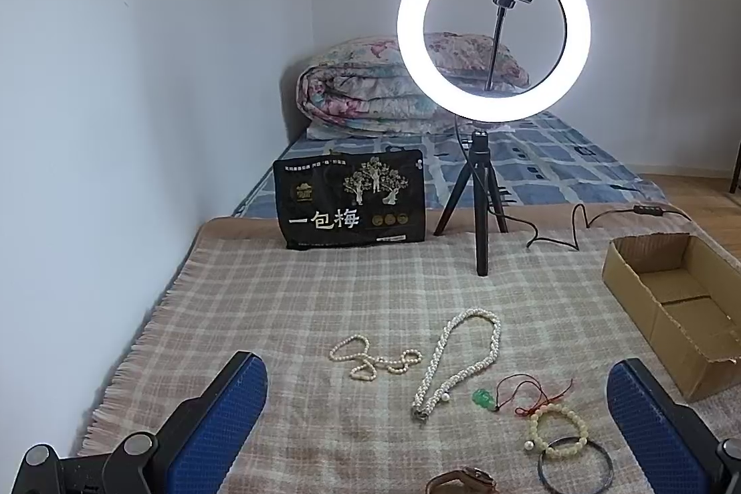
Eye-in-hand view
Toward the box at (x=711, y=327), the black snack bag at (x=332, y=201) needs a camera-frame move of 52.6 cm right, 17.7 cm down and 17.2 cm back.
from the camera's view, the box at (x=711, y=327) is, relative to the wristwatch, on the right.
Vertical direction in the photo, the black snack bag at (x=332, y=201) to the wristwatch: down.
